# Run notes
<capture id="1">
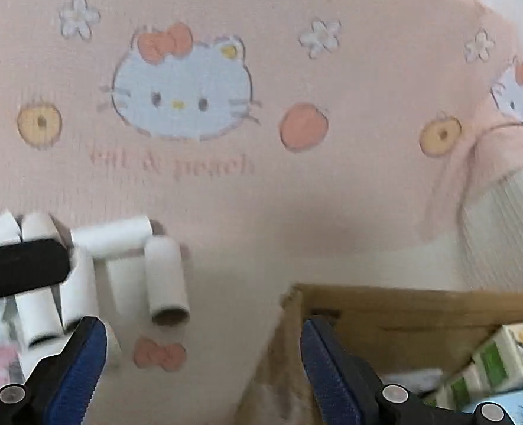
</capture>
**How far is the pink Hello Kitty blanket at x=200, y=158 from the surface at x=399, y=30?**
Roughly 35.5 cm.

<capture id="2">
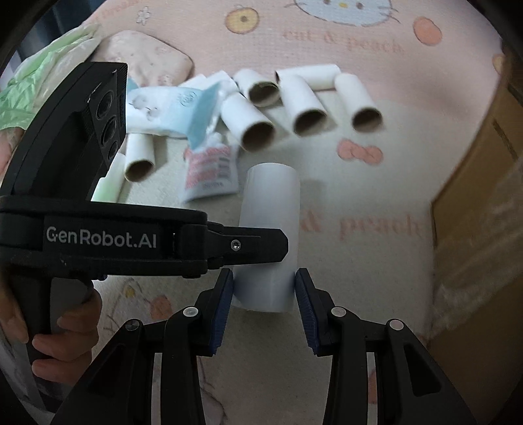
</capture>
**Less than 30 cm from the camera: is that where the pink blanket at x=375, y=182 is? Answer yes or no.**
Yes

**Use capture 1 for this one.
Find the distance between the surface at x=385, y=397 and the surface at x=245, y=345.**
It's about 31.4 cm.

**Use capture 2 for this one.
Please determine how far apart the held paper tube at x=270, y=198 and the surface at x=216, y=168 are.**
About 11.8 cm apart.

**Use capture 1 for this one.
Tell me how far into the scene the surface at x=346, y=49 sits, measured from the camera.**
It's 46.8 cm away.

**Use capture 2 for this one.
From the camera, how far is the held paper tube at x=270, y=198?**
Depth: 12.5 cm.

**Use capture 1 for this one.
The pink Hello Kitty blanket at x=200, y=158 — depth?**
Around 48.7 cm.

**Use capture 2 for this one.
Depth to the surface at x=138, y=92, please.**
20.7 cm from the camera.

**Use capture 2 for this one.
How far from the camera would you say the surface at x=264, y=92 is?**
Close to 25.5 cm.

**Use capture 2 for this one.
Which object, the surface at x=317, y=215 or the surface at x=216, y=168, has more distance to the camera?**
The surface at x=216, y=168, by depth.

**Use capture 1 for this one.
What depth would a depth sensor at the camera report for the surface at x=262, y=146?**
Roughly 50.4 cm.

